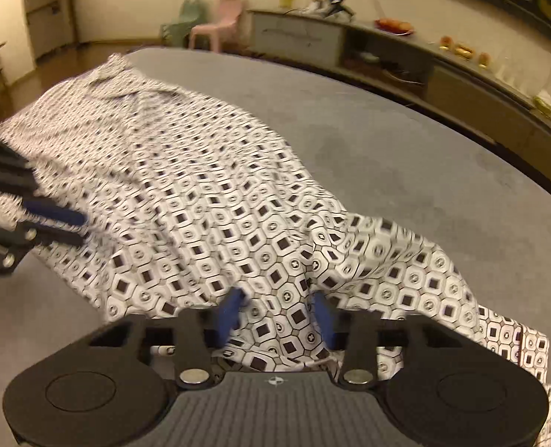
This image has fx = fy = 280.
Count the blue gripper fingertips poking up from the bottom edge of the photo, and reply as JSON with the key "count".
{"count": 2}
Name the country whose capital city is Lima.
Peru
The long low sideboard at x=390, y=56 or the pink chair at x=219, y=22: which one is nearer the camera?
The long low sideboard.
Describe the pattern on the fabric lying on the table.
It has a repeating pattern of small dark ringed shapes with dots in them on a pale background.
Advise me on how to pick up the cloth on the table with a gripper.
Pinch a raised fold or a loose edge gently and lift slowly so the cloth doesn't snag or slip.
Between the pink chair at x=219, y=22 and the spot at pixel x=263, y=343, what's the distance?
Approx. 268 cm.
